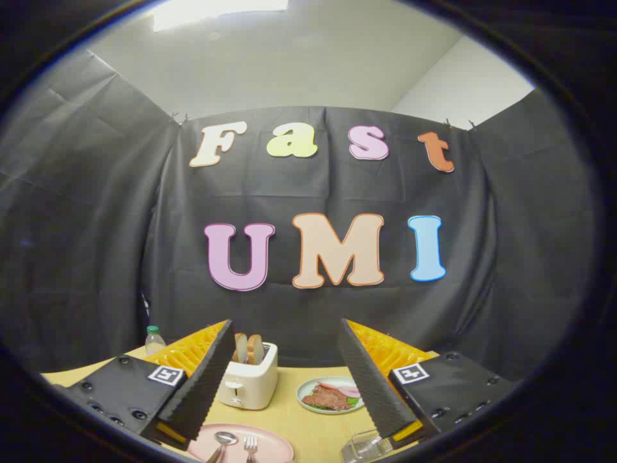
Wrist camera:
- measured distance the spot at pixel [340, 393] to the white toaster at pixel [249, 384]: 254 mm
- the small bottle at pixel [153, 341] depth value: 337 mm
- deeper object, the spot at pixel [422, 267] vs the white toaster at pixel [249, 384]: the spot at pixel [422, 267]
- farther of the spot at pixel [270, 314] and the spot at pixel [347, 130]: the spot at pixel [347, 130]
